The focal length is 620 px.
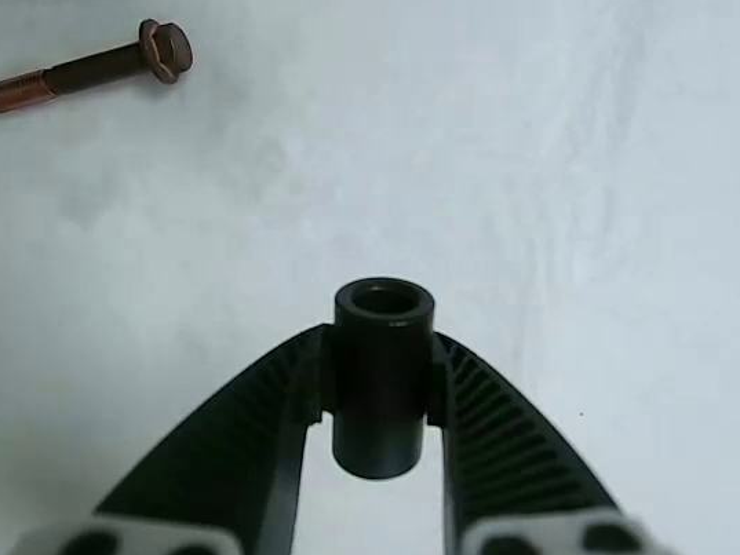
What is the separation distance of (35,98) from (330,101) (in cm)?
9.9

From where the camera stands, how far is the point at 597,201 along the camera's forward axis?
22.1 cm

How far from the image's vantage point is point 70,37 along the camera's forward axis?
21.5 centimetres

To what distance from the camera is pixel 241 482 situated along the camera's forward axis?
89 mm

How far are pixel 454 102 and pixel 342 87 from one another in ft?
0.129

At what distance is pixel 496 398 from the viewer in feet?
0.366

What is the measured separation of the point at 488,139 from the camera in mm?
217

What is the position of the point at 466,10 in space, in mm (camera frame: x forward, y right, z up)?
(206, 32, 90)

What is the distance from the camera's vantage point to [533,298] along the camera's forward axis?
23.2cm

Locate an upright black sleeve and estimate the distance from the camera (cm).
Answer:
(385, 412), 13.0 cm

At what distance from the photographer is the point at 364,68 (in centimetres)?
21.3

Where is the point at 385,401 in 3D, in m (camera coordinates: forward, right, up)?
(0.128, 0.003, -0.025)

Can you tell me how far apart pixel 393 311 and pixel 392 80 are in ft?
0.347

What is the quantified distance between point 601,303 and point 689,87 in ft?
0.269

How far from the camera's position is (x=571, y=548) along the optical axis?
0.074 metres

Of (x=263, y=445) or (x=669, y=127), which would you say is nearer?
(x=263, y=445)

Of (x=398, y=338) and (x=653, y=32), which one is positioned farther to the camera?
(x=653, y=32)

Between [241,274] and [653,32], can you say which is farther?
[241,274]
